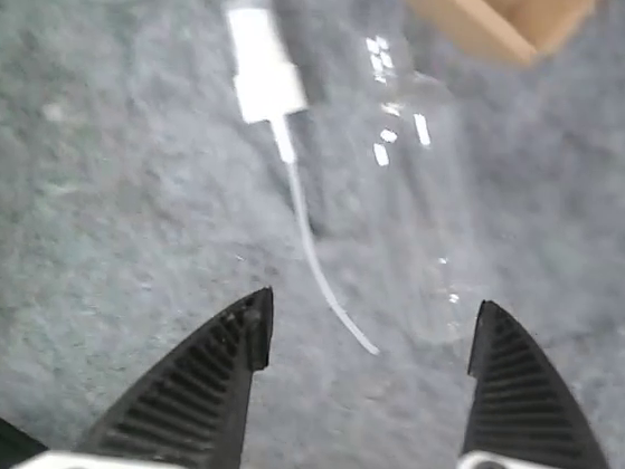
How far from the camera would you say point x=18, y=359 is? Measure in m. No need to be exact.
Approximately 0.23 meters.

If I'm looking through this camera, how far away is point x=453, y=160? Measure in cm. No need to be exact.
Approximately 20 centimeters.

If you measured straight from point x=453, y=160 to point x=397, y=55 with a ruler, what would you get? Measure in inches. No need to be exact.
Approximately 2 inches.

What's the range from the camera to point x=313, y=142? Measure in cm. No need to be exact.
Approximately 20 centimeters.

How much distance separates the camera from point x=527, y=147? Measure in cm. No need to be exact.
Approximately 20 centimeters.

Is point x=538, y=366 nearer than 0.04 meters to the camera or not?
Nope.

